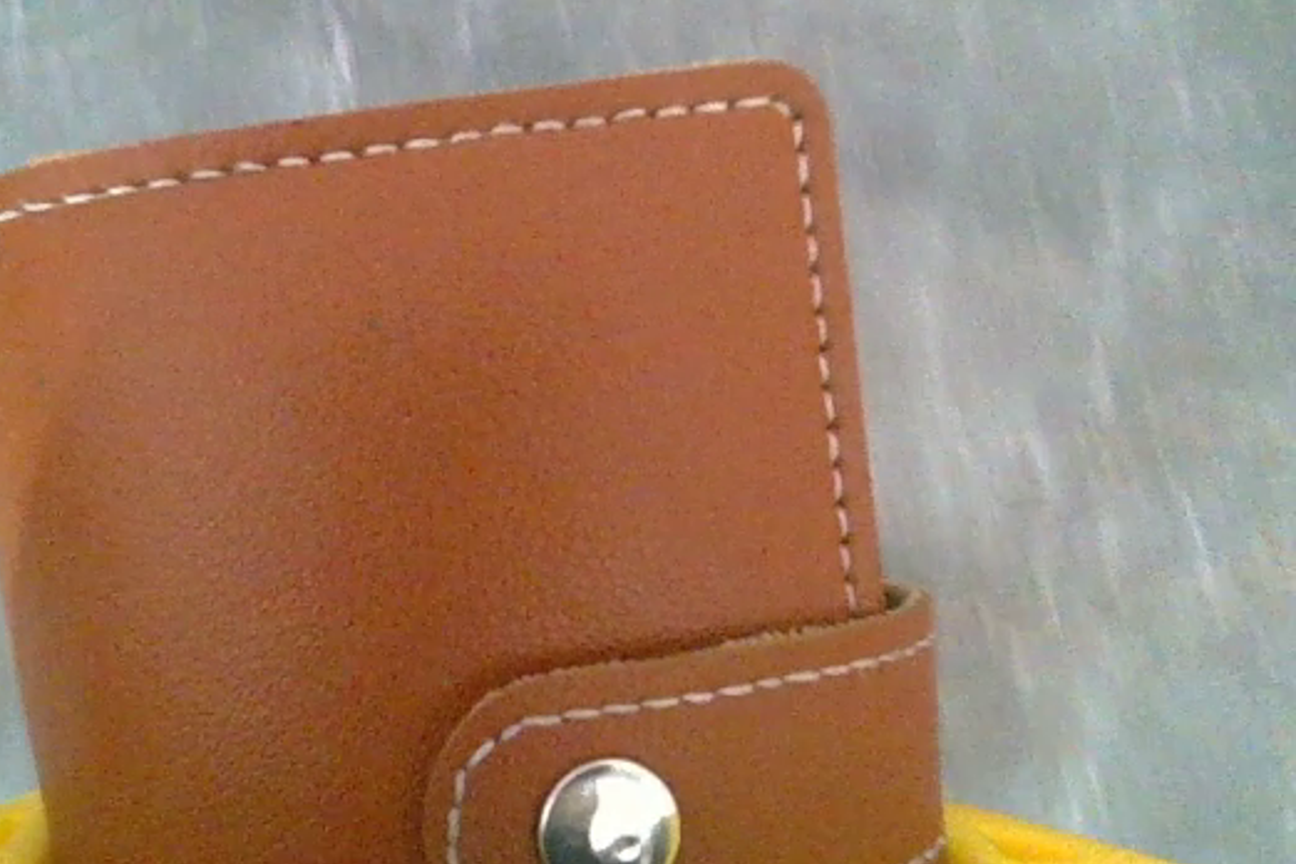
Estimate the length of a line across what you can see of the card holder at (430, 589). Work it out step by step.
Physical size ≈ 6.8 cm
Edges: (24, 689), (879, 562)
Size in pixels = √((879 - 24)² + (689 - 562)²) = 864 px
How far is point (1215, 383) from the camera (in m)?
0.098
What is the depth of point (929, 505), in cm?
10.0
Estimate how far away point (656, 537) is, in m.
0.072
